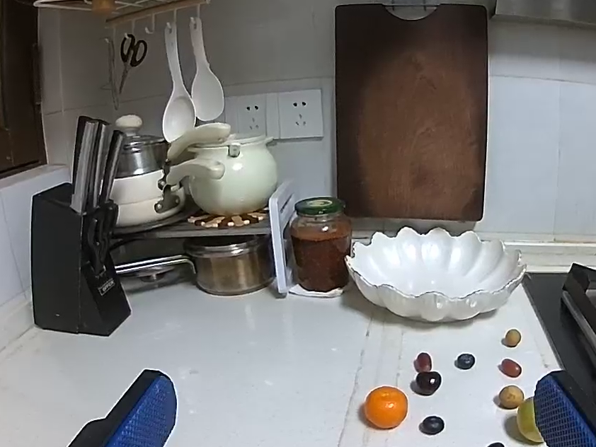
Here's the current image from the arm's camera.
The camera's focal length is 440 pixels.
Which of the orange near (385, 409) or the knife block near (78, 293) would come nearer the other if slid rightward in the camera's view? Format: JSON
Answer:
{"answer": "the knife block"}
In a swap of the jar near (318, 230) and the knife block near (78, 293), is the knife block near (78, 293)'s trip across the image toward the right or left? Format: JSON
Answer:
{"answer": "right"}
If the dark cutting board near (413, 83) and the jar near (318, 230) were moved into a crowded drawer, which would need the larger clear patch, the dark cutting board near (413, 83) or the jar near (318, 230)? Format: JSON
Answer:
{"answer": "the dark cutting board"}
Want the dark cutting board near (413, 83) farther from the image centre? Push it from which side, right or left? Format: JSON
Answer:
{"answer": "left"}
